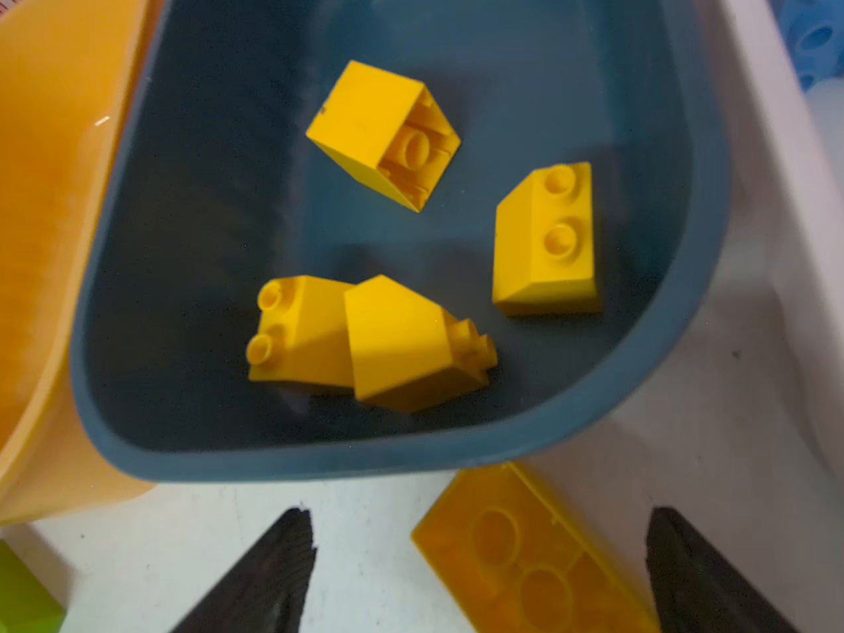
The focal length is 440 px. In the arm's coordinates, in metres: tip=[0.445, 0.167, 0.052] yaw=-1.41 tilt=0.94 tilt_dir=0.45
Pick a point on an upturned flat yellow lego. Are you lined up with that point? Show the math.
Upturned flat yellow lego: at (536, 577)
Going straight down, the gripper lands at: (492, 528)
Offset right in the picture ≈ 0.011 m
Offset up in the picture ≈ -0.009 m
Picture right, in the arm's axes = (cos(yaw), sin(yaw)) = (cos(-1.41), sin(-1.41)) = (0.160, -0.987)
Picture up, in the arm's axes = (-sin(yaw), cos(yaw)) = (0.987, 0.160)
Move = offset right × picture right + offset up × picture up = 0.011 × (0.160, -0.987) + (-0.009) × (0.987, 0.160) = (-0.007, -0.012) m
New position = tip + move = (0.445, 0.167) + (-0.007, -0.012) = (0.438, 0.155) m
Length of the move = √((-0.007)² + (-0.012)²) = 0.014 m
Lined up (within 0.02 m)? 0.014 < 0.02, so yes
